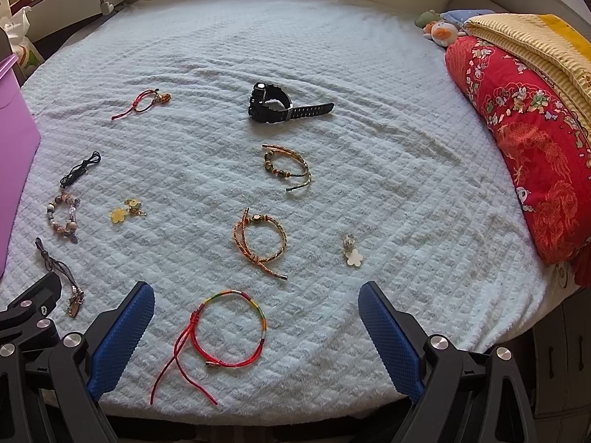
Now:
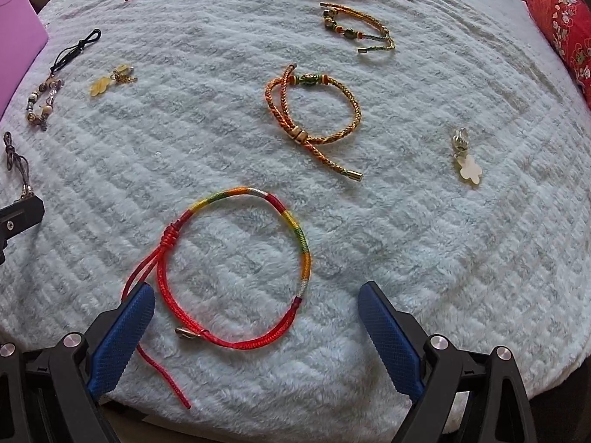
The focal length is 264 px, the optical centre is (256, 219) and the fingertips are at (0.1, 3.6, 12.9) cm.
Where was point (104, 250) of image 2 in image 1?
[153, 328]
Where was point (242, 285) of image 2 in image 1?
[234, 337]
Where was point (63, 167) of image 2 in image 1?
[107, 276]
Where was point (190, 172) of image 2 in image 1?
[198, 283]
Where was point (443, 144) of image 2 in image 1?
[337, 246]
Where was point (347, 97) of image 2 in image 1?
[278, 229]
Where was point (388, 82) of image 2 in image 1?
[304, 211]
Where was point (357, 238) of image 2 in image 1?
[287, 308]
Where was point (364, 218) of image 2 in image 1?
[290, 298]
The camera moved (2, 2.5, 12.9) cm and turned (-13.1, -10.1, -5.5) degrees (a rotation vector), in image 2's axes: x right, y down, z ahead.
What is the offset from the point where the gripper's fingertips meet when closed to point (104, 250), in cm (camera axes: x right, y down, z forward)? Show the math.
Same point in image 1: (153, 328)
Lens distortion: large, but it mostly cancels out here
Corrected for the turn = (153, 328) rotated by (13.1, 10.1, 5.5) degrees = (202, 252)
Shift in x = 202 - 104 = 98 px
Pixels from centre = 202 - 256 = -54 px
Depth = (focal length * move right - pixels from centre * move ahead) / shift = (264 * 2 - (-54) * 12.9) / 98 = (528 - (-696.6)) / 98 = 1224.6 / 98 = 12.5 cm
Right of the camera ~ -8.3 cm
Down from the camera ~ 1.7 cm
Offset = (right, down, depth) - fingertips = (-8.3, 1.7, 12.5) - (0.1, 3.6, 12.9) = (-8.4, -1.9, -0.4) cm
Between the fingers? no
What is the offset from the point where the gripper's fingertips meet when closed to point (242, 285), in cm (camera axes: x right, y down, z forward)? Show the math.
Same point in image 1: (234, 337)
Lens distortion: too large to triangulate
Depth ~ 11.4 cm
Right of the camera = (x - centre x) * depth / focal length = (242 - 256) * 11.4 / 264 = -0.6 cm
Down from the camera = (y - centre y) * depth / focal length = (285 - 219) * 11.4 / 264 = 2.9 cm
Offset = (right, down, depth) - fingertips = (-0.6, 2.9, 11.4) - (0.1, 3.6, 12.9) = (-0.7, -0.7, -1.5) cm
Between the fingers? maybe
